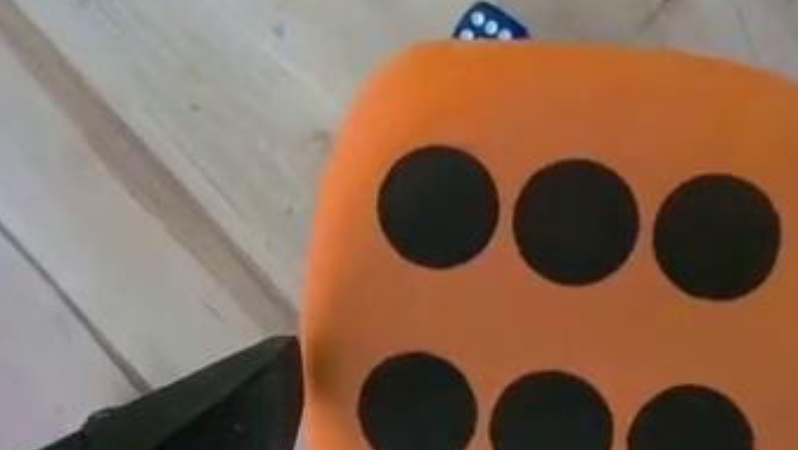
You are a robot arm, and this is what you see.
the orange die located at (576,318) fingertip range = 0.4 inches
